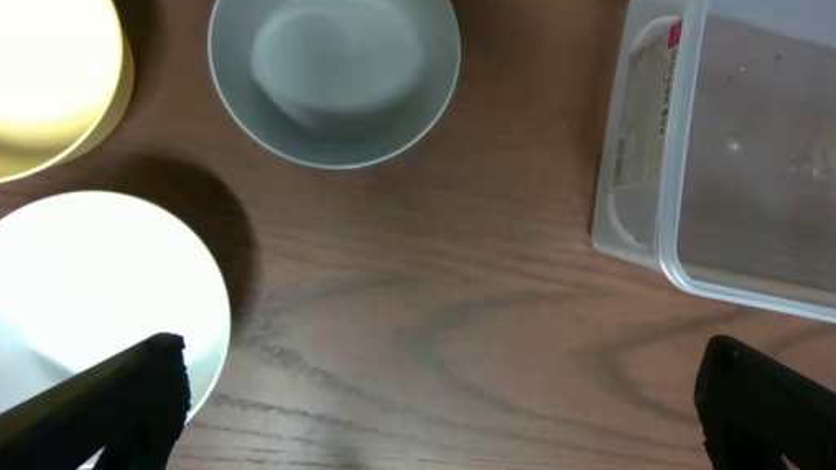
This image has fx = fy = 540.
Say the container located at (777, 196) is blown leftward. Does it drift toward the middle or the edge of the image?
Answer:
The middle.
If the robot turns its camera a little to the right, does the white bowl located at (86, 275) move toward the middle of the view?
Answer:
No.
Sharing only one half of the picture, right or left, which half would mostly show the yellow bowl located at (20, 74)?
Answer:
Left.
